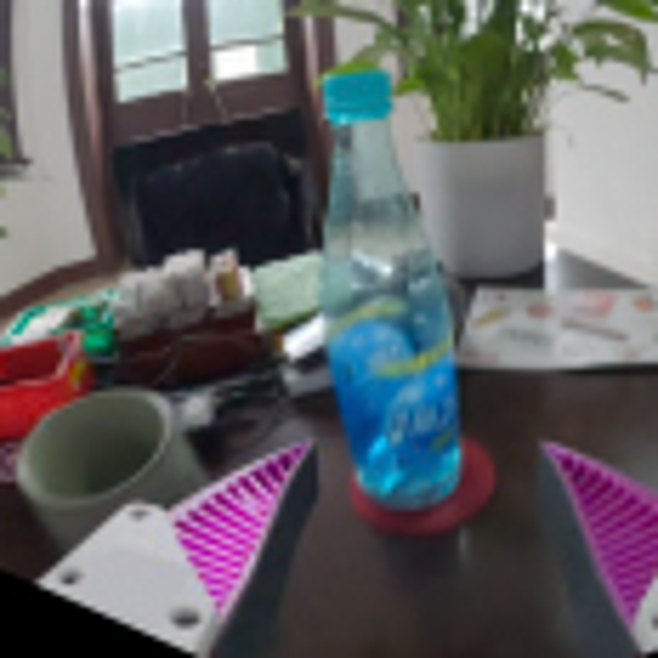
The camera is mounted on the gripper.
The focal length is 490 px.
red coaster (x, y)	(456, 502)
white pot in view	YES
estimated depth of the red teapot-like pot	red teapot-like pot not visible
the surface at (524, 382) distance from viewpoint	35.1 centimeters
